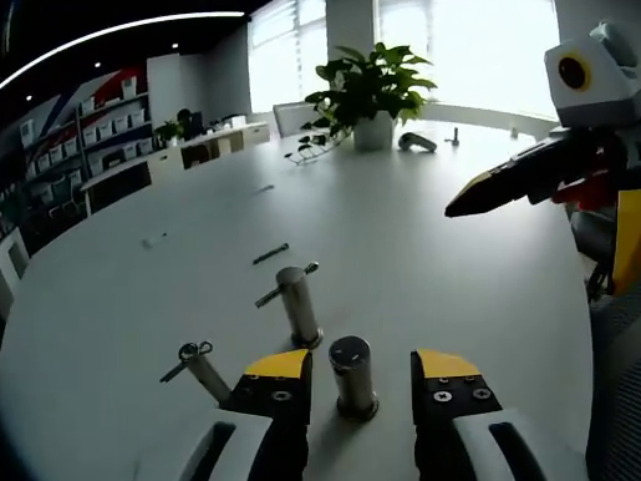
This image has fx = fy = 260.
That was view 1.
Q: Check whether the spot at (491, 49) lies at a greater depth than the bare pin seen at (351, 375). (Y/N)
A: Y
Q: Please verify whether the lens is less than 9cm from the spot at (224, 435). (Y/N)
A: Y
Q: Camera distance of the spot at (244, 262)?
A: That's 31cm.
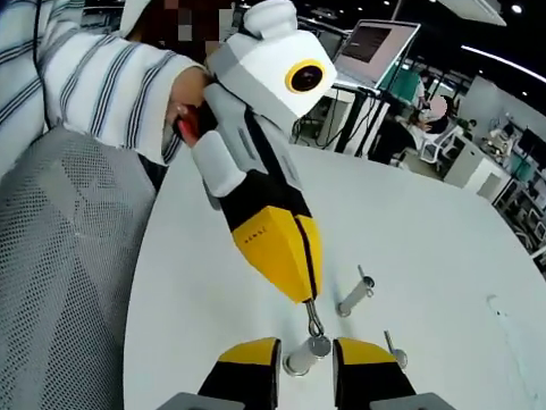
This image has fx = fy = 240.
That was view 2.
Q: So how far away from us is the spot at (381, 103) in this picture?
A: 162cm.
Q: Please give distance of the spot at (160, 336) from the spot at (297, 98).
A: Somewhere around 23cm.
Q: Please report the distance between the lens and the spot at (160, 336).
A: Roughly 18cm from the viewpoint.
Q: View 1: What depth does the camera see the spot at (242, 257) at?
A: It's 32cm away.
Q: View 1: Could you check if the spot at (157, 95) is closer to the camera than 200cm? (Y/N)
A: N
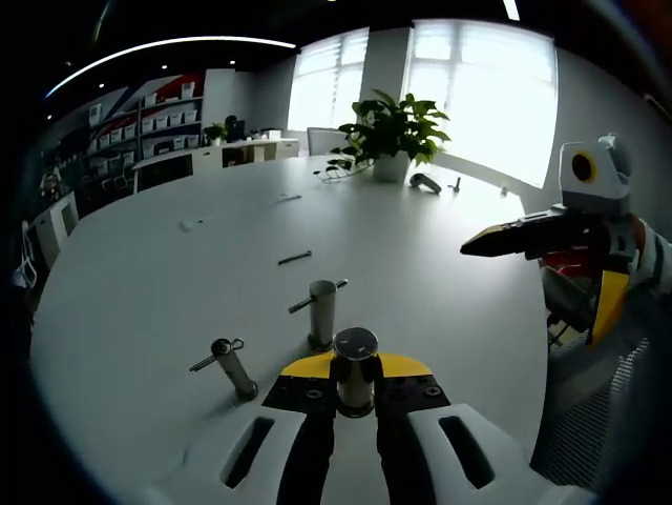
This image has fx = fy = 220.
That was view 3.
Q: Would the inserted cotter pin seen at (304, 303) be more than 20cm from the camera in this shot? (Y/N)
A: N
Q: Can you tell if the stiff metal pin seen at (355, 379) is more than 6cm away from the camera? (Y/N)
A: Y
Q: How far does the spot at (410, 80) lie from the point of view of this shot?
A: Around 197cm.
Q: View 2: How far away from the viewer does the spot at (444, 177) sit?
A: It's 292cm away.
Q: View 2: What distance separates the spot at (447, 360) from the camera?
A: It's roughly 20cm from the lens.
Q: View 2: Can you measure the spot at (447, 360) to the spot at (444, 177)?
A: I'd say 363cm.
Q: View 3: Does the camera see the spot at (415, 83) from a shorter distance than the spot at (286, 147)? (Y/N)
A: Y
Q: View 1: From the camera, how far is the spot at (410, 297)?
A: Roughly 23cm.
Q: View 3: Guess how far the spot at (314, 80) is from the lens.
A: The depth is 293cm.
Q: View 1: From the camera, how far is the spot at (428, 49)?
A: The depth is 181cm.
